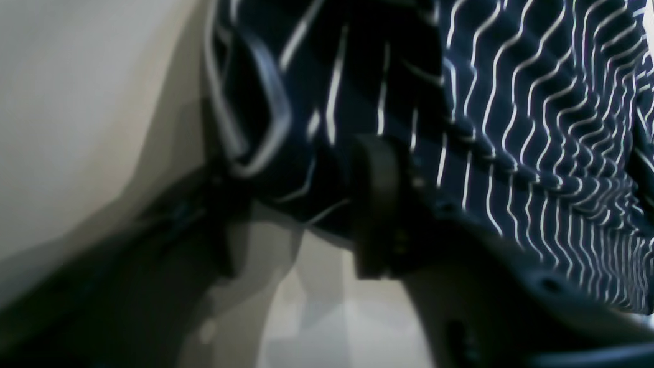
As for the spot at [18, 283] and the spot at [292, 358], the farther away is the spot at [292, 358].
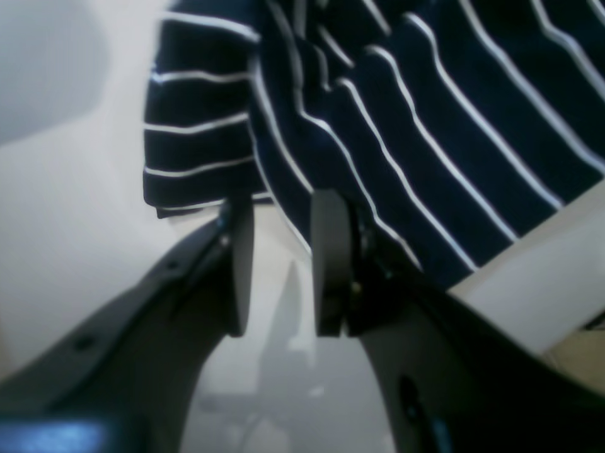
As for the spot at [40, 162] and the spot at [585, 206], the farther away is the spot at [40, 162].
